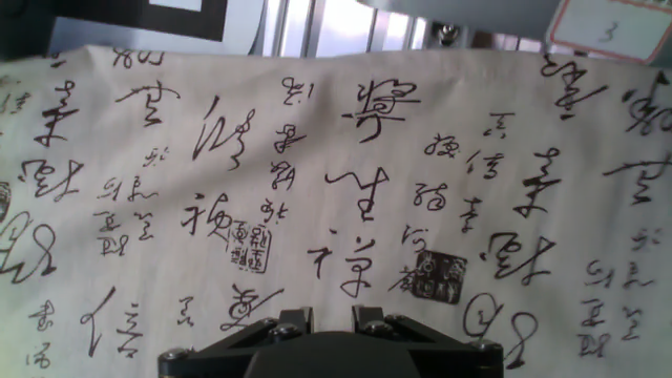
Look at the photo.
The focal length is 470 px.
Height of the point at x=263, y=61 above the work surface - 1.5 cm.
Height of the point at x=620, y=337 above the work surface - 0.0 cm.
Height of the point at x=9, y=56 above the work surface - 1.5 cm.
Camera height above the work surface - 29.2 cm.
